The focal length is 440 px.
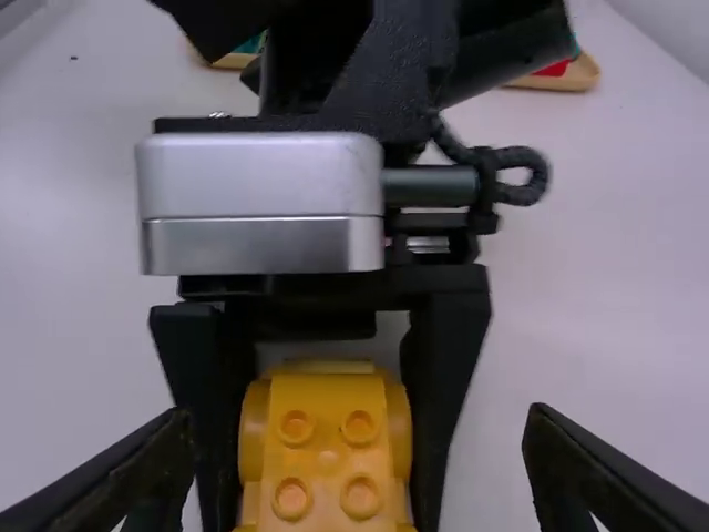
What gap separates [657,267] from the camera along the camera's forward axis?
25.0cm

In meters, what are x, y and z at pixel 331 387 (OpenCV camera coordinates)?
(-0.006, 0.031, 0.116)

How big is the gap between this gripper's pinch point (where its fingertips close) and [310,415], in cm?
1.7

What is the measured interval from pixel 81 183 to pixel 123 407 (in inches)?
6.15

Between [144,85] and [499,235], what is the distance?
11.58 inches

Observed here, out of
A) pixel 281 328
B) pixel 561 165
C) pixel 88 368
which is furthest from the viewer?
pixel 561 165

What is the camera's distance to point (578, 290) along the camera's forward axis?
0.233 metres

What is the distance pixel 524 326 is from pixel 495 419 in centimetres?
5.4

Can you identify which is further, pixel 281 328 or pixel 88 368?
pixel 88 368

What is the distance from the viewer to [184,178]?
0.239ft

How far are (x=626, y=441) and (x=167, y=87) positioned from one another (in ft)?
1.238

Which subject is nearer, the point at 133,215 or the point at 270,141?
the point at 270,141

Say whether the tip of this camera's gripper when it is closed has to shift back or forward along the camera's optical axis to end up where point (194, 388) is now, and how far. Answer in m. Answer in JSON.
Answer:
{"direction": "forward", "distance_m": 0.028}

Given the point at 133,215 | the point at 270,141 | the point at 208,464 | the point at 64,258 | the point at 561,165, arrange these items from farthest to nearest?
1. the point at 561,165
2. the point at 133,215
3. the point at 64,258
4. the point at 208,464
5. the point at 270,141

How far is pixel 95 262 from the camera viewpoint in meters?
0.219

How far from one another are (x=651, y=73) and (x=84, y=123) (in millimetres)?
528

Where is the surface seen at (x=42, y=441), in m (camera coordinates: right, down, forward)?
(-0.116, 0.063, 0.160)

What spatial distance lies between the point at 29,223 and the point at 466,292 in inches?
9.35

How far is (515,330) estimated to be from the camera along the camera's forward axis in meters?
0.211

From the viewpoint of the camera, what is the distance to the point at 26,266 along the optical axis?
0.213m

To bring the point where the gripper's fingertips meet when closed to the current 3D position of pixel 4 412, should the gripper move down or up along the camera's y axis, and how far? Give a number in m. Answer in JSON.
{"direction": "down", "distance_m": 0.020}

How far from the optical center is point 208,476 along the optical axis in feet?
0.412

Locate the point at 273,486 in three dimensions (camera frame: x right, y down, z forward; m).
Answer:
(-0.019, 0.049, 0.098)

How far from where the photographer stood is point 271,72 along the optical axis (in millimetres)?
150

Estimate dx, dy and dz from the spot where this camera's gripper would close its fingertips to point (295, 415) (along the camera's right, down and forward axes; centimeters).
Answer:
(-1.6, 0.1, 1.4)

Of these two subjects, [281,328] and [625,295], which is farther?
[625,295]

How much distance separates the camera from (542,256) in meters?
0.248
